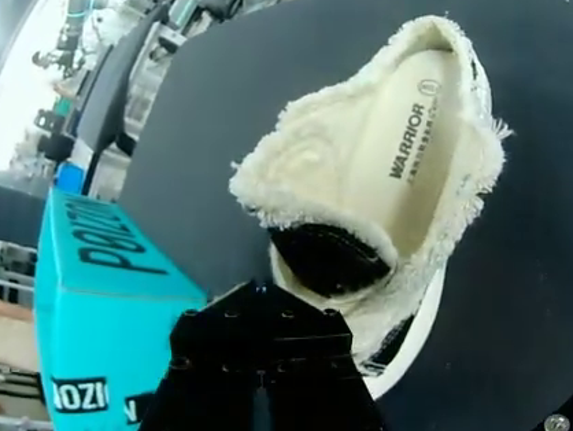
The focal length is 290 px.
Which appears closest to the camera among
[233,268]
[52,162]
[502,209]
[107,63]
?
[502,209]

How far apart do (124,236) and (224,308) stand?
340 mm

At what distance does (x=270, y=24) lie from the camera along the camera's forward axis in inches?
13.04

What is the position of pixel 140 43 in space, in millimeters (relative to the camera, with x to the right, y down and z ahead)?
(-593, -698, 926)

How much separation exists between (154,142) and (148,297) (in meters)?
0.343

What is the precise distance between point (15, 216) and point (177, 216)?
1515 millimetres

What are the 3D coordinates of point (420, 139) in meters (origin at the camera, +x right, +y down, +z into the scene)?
(0.084, -0.045, 0.163)

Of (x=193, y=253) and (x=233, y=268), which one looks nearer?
(x=233, y=268)

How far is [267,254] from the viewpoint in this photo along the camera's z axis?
0.257m

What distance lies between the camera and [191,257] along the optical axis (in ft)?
1.083

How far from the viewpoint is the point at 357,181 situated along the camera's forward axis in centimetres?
17.6

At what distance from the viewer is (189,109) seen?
415 millimetres

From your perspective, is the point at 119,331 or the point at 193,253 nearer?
the point at 119,331

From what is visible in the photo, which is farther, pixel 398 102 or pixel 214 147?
pixel 214 147

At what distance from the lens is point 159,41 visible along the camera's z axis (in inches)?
40.04

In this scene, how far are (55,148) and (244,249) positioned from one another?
15.404 feet

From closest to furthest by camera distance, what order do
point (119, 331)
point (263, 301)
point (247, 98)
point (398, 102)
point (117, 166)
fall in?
point (263, 301), point (398, 102), point (119, 331), point (247, 98), point (117, 166)

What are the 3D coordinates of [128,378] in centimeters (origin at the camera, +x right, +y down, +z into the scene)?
(-15.8, 17.6, 23.5)

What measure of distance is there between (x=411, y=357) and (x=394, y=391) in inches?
1.12

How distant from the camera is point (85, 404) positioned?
0.654 feet

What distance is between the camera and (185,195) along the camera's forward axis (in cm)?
36.6

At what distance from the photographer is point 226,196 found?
0.310 metres

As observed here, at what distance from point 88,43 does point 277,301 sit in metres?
4.910
